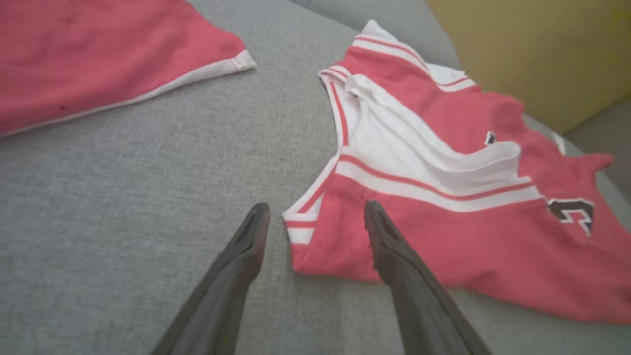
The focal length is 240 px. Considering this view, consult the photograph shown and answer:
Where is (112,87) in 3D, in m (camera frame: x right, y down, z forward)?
(-0.099, -0.049, 0.113)

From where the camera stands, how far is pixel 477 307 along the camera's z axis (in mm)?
141

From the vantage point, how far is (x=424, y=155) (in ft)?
0.525

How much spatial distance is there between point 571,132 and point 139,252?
3.113 ft

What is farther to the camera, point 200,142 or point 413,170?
point 413,170

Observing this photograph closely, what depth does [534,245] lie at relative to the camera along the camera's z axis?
0.510 ft

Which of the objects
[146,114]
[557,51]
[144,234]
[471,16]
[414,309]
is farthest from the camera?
[471,16]

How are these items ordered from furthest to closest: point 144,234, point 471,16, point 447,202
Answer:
point 471,16
point 447,202
point 144,234

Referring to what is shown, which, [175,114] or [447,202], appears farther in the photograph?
[447,202]

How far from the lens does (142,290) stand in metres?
0.090

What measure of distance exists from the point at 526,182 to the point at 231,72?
0.215 meters

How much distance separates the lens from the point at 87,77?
0.366ft

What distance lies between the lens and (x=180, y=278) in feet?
0.315

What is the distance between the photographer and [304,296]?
11.0 centimetres

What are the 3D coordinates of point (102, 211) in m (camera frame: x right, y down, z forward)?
(-0.087, 0.010, 0.096)

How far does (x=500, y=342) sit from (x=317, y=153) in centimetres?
15.7

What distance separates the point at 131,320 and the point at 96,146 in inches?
3.08

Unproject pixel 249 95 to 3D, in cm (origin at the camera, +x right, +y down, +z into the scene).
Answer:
(-4.3, -6.0, 15.5)

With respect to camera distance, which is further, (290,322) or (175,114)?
(175,114)

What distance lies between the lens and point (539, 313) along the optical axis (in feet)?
0.517

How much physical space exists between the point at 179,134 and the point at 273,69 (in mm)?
90

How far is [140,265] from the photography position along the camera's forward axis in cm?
9.3

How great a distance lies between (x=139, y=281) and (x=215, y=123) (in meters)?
0.086
